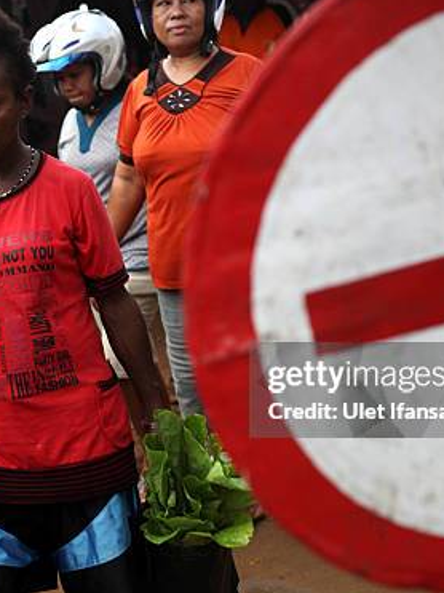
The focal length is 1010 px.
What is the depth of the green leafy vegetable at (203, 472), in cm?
257.2
